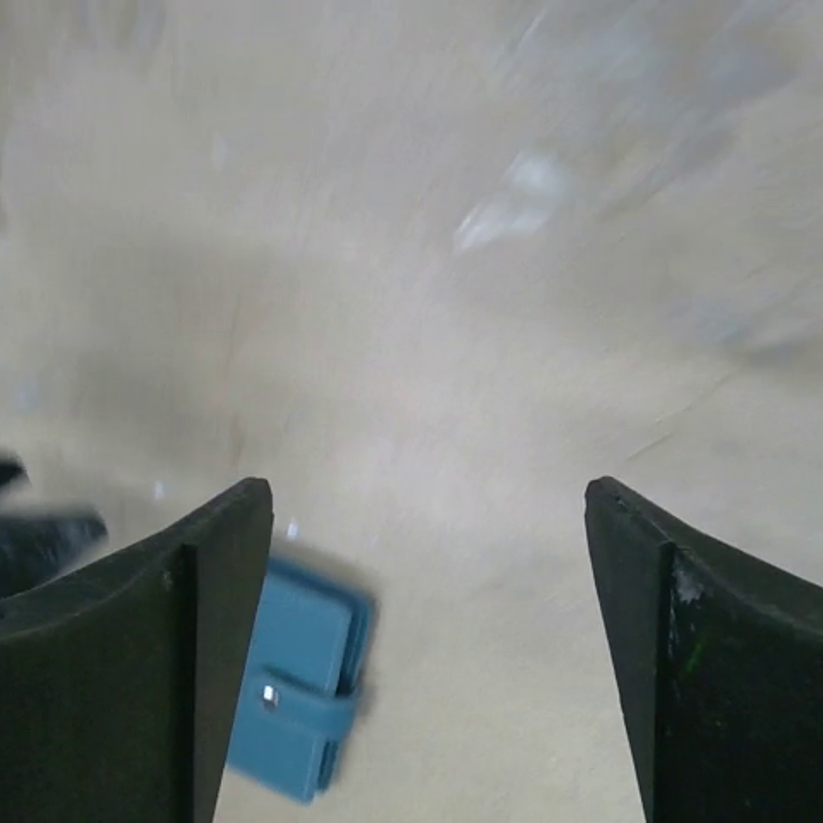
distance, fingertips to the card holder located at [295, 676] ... 173 mm
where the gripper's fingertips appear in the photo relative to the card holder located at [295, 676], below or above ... above
